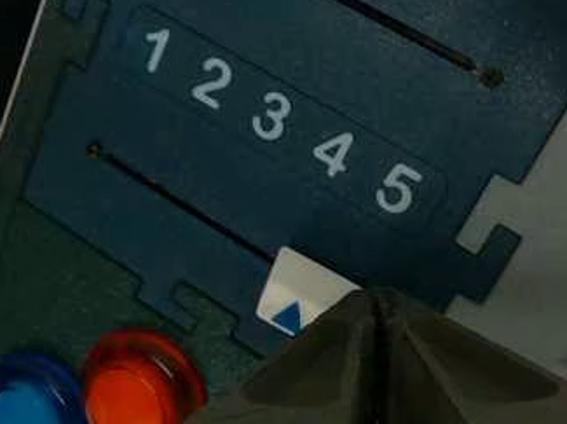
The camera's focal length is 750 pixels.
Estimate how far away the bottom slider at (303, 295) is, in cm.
14.8
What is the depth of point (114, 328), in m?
0.176
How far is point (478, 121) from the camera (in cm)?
14.0
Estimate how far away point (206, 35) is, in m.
0.154
